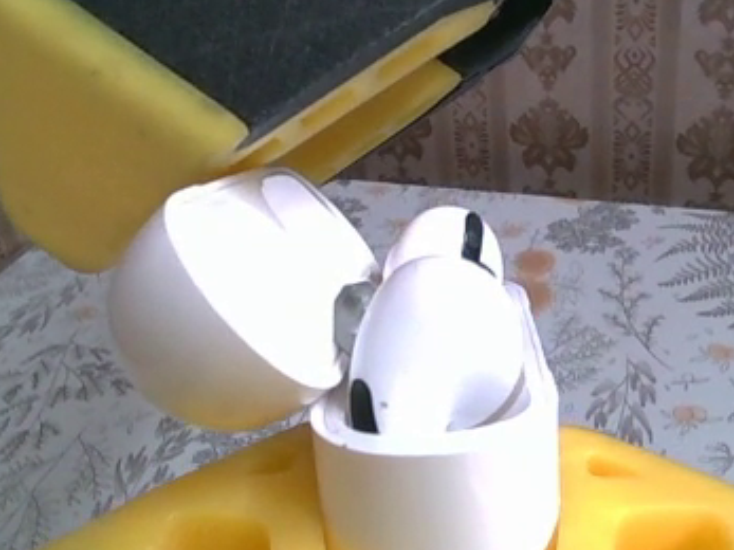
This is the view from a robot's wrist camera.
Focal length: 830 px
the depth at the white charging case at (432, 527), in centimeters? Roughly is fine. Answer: It's 6 cm away.
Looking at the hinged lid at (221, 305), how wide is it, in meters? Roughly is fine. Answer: Maybe 0.02 m.
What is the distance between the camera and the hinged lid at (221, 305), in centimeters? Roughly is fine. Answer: About 6 cm.
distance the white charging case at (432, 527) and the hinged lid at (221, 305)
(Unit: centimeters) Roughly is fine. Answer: Around 2 cm.
